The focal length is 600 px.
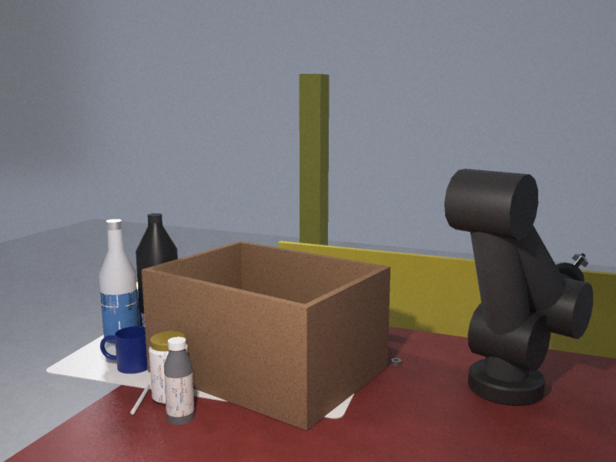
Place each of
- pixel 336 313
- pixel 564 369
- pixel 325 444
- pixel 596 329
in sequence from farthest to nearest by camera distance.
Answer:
pixel 596 329 → pixel 564 369 → pixel 336 313 → pixel 325 444

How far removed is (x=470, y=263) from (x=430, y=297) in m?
0.15

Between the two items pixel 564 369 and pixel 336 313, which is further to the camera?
pixel 564 369

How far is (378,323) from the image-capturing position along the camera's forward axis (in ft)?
3.96

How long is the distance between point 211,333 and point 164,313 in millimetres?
126

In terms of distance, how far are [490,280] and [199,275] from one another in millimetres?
618

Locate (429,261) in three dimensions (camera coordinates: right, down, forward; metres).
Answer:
(0.341, 0.086, 1.696)

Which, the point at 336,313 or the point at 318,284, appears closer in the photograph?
the point at 336,313

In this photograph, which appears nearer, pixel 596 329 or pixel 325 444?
pixel 325 444

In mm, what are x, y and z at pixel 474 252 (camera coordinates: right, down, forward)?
(294, 39, 1063)

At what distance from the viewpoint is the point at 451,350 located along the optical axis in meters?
1.36

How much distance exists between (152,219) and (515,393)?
0.80 m

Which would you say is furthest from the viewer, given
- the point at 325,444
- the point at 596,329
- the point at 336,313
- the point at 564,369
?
the point at 596,329

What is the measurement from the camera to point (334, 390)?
109.1 cm

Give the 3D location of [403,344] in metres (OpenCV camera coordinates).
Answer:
(0.220, 0.262, 1.392)

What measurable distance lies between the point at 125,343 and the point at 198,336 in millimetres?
186

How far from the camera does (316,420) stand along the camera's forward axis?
41.30 inches

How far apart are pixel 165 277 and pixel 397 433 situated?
518 millimetres

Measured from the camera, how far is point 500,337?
3.647 ft

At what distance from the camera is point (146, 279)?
3.930 feet

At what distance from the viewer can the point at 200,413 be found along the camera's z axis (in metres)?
1.09

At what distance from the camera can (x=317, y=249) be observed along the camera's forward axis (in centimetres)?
182.0

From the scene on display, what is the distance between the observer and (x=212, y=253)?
4.426ft
